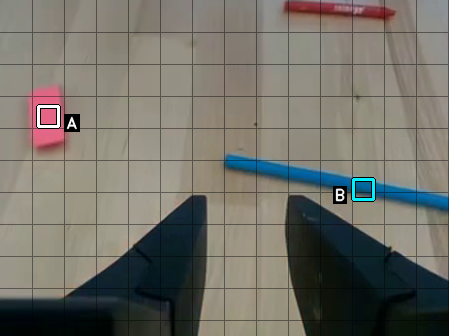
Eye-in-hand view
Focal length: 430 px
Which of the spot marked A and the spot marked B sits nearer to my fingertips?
the spot marked B
